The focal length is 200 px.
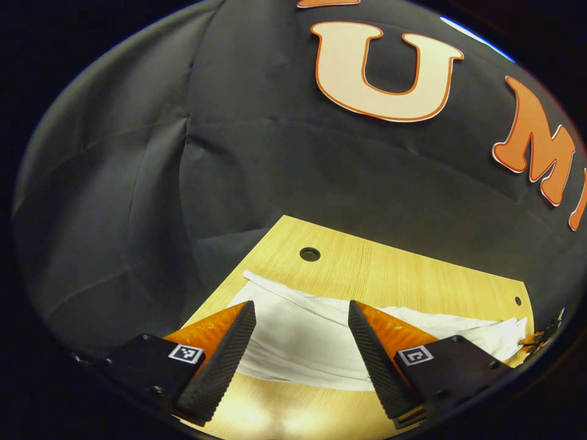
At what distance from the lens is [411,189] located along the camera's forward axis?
391mm

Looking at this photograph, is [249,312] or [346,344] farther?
[346,344]

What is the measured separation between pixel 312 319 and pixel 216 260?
17.49 inches

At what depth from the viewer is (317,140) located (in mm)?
407

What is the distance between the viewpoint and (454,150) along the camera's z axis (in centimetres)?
27.5

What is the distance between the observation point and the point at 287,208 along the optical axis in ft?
1.944

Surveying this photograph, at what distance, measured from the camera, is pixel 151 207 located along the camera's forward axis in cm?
45.4

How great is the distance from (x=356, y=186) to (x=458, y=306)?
48.7 centimetres

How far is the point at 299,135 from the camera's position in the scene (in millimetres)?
415

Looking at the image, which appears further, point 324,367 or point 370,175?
point 370,175

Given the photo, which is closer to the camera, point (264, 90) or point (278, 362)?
point (278, 362)

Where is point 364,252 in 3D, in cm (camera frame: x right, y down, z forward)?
(20.6, 10.5, 53.2)

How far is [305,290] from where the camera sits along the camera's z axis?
401 millimetres

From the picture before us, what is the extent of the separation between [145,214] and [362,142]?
0.596 m

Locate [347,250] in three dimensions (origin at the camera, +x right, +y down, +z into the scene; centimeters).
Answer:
(15.1, 9.7, 53.4)

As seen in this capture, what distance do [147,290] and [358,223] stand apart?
0.741 meters

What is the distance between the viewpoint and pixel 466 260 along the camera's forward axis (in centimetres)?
44.4

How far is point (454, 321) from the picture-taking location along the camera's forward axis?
0.301 metres

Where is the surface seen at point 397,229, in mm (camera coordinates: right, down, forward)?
(288, 29, 487)

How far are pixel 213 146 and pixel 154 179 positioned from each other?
19.5 cm

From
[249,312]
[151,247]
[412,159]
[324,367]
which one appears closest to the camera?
[249,312]

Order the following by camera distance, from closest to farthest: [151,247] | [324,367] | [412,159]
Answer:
[324,367]
[412,159]
[151,247]

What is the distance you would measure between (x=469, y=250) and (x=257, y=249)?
0.643 metres
